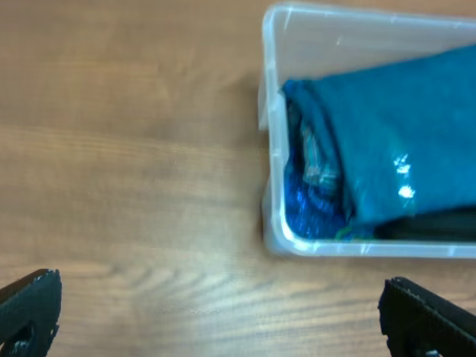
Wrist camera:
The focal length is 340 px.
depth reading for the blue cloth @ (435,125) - 34.0cm.
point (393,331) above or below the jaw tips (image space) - Below.
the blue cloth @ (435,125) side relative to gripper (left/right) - Right.
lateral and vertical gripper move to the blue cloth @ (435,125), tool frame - 21.3cm right / 3.8cm down.
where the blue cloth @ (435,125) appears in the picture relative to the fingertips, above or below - Above.
